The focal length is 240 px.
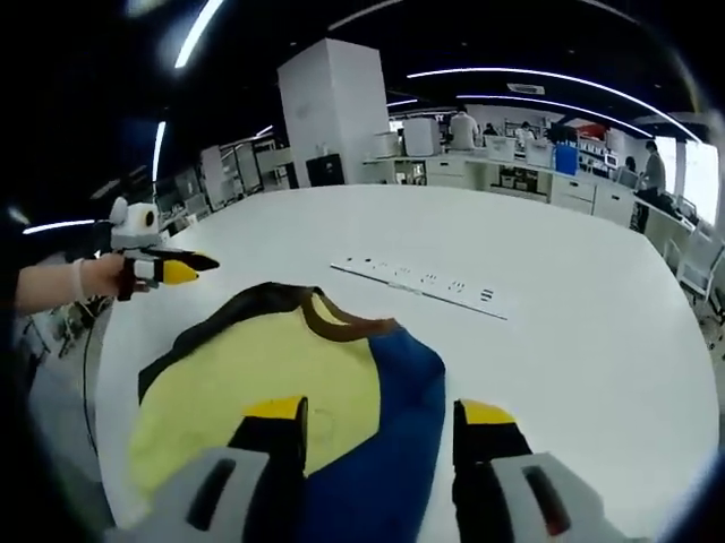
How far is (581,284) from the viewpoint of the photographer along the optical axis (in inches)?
10.51

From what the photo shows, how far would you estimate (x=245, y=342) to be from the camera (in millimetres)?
262

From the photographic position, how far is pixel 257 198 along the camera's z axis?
53.16 inches

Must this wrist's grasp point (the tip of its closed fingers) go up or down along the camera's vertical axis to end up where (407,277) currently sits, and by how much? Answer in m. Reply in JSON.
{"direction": "up", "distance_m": 0.070}

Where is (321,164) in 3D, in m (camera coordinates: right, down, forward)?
(-0.625, -1.386, 2.368)

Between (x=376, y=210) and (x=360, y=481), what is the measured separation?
24.39 inches

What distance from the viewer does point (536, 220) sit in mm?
485

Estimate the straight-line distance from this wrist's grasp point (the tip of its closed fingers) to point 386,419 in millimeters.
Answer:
57

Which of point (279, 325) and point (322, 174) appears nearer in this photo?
point (279, 325)

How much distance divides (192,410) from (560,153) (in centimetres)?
242.8

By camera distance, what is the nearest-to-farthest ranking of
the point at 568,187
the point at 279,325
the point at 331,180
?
the point at 279,325 < the point at 568,187 < the point at 331,180

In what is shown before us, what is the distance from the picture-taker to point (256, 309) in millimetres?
311

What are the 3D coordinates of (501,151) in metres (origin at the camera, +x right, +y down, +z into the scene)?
(1.057, -1.169, 1.587)

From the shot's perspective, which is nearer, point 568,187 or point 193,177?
point 568,187

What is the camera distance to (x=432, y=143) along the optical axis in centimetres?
192.0

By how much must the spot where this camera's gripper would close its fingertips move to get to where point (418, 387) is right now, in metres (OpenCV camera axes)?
(0.023, 0.026, 0.053)

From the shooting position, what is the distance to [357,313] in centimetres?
29.1

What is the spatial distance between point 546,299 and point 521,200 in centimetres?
52.5

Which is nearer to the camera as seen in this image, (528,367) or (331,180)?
(528,367)

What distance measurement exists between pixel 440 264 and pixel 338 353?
0.215m

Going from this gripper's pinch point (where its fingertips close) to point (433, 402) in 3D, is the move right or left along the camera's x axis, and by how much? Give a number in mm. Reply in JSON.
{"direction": "right", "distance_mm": 32}

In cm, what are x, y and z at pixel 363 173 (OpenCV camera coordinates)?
(-16.7, -138.3, 264.5)

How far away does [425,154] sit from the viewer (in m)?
2.014

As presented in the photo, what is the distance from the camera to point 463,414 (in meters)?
0.085

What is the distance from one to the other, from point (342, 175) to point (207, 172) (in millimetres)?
4049

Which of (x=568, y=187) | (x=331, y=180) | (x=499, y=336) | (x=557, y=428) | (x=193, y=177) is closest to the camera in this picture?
(x=557, y=428)

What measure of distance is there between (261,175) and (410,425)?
6.348 meters
